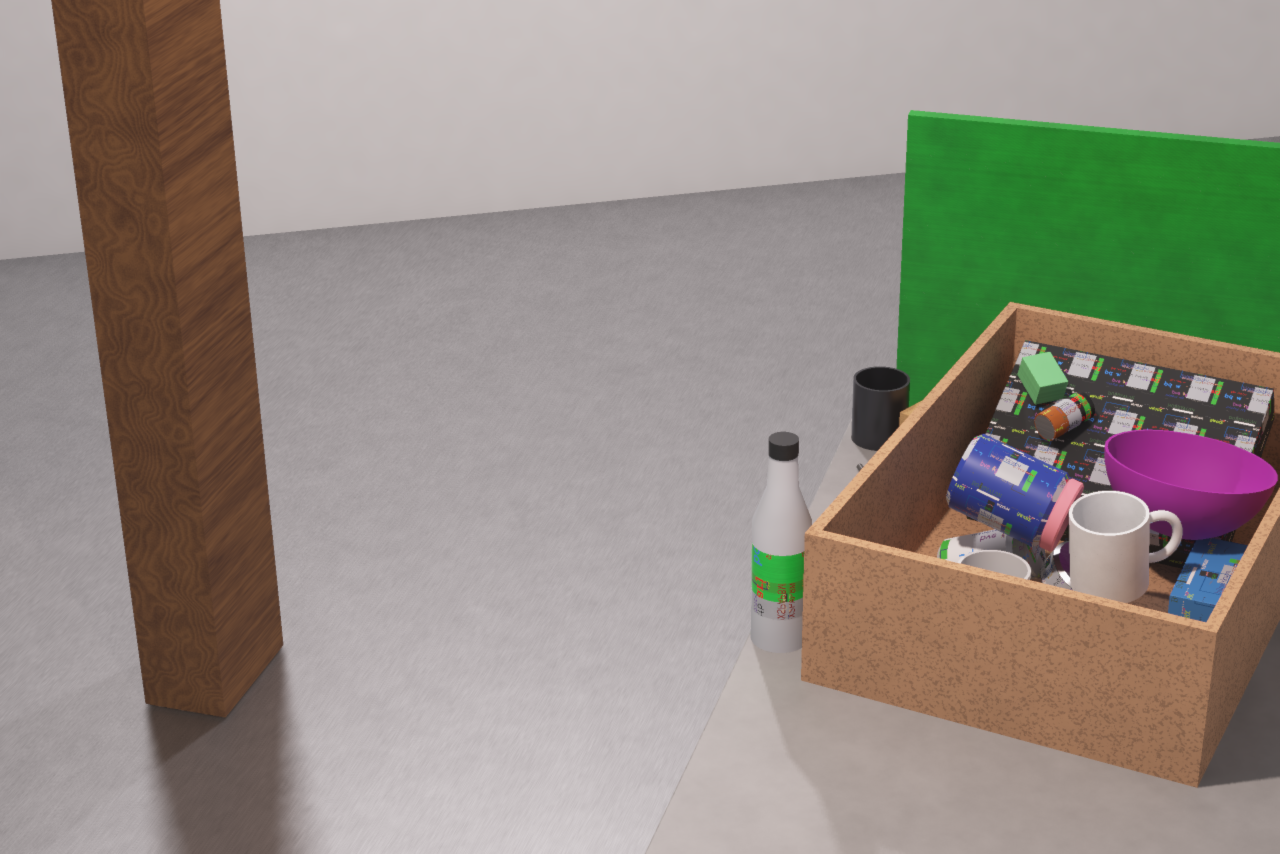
Query: Depth of the jar at (1013, 492) from the viewer (feet)?
Result: ~7.5 ft
Query: Distance of the jar at (1013, 492) relative to the bottle at (779, 551) (feet)?
Result: ~0.8 ft
Query: Kindly provide the distance between the spot at (1088, 304) and the mug at (878, 405). Report lengths in feet.
Result: ~1.6 ft
Query: What distance separates the mug at (878, 405) from the camera (feet)?
Result: ~8.8 ft
